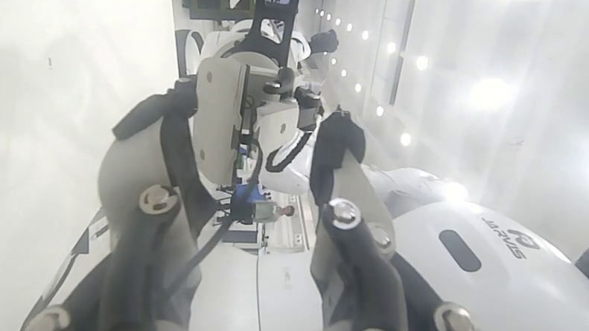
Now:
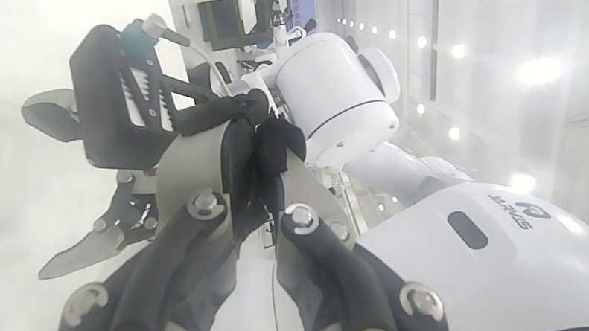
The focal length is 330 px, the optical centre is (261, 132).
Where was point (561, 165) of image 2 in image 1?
[491, 181]
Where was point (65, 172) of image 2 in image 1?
[41, 139]
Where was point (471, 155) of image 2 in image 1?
[417, 162]
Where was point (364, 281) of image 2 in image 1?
on the gripper
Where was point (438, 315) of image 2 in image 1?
on the gripper
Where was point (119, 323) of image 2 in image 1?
on the gripper
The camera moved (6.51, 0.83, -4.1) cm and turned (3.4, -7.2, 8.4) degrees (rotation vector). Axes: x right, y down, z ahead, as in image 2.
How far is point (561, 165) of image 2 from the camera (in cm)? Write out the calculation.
Same point in image 1: (491, 181)
Lens distortion: small
With the camera's turn undone = (491, 181) rotated by (-3.4, 7.2, -8.4) degrees = (568, 166)
Parallax in x = 568 - 561 = 7 px, too small to triangulate
Depth by eye ≈ 407.1 cm
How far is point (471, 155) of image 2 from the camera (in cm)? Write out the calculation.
Same point in image 1: (417, 162)
Lens distortion: small
With the camera's turn undone = (417, 162) rotated by (-3.4, 7.2, -8.4) degrees = (477, 157)
Parallax in x = 477 - 471 = 6 px, too small to triangulate
Depth by eye ≈ 537.4 cm
